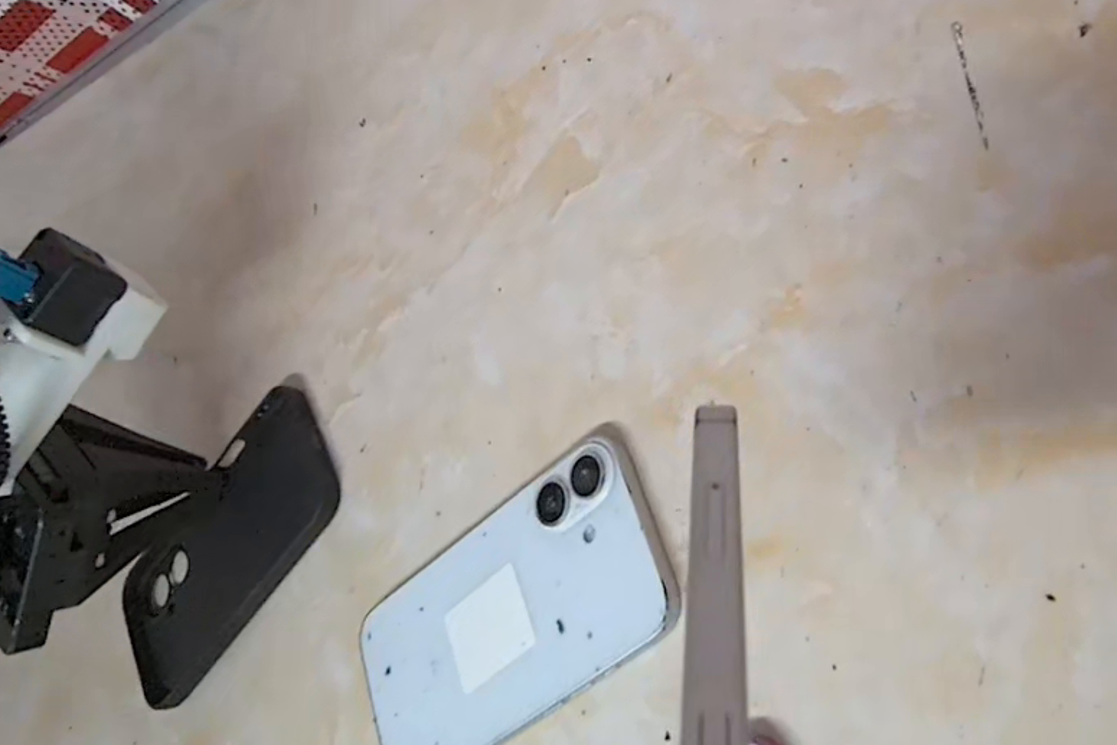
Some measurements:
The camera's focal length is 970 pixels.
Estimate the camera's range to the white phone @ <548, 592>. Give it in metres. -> Depth: 0.343 metres.
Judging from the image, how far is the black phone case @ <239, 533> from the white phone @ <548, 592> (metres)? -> Straight line: 0.194 metres.
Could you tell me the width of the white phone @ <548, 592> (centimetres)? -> Probably around 7.2 centimetres.
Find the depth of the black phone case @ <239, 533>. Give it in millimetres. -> 451 millimetres or so.
